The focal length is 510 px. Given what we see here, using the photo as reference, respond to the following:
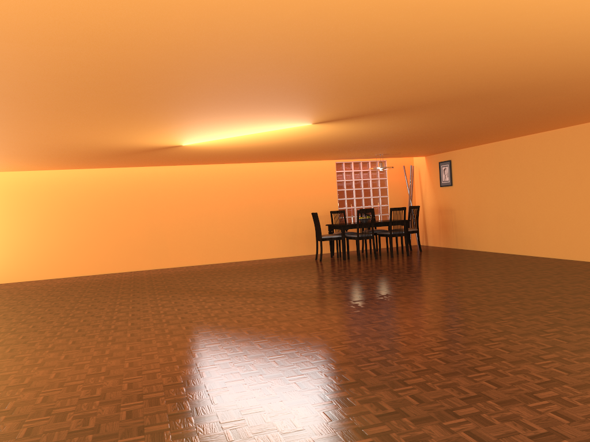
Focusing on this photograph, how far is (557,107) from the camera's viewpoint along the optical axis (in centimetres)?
493

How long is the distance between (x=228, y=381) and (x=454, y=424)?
1.22m

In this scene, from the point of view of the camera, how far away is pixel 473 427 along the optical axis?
6.62 ft

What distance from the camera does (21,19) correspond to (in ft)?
6.57

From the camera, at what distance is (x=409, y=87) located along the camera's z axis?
3.66 m

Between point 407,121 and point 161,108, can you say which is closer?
point 161,108

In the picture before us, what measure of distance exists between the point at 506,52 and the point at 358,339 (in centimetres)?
198

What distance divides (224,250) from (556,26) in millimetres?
7187

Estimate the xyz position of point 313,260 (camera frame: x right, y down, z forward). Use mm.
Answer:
(301, 664, 8469)

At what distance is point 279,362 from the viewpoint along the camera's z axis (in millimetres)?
3030

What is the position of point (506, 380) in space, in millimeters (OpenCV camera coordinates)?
(1039, 782, 2507)

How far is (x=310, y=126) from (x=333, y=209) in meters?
4.63

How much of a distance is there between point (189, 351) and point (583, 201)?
5.36 metres

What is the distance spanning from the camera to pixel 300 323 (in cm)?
399

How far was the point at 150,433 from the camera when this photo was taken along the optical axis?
215 centimetres

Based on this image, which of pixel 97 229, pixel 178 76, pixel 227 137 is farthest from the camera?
pixel 97 229

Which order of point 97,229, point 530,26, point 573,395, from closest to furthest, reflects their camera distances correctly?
point 573,395
point 530,26
point 97,229

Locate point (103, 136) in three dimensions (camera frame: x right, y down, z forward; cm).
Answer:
(-186, -82, 497)

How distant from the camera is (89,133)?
4749 mm

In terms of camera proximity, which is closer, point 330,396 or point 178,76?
point 330,396

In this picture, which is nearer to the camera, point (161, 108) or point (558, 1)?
point (558, 1)

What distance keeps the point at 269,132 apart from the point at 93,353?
2.84m

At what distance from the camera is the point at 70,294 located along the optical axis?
6.39m
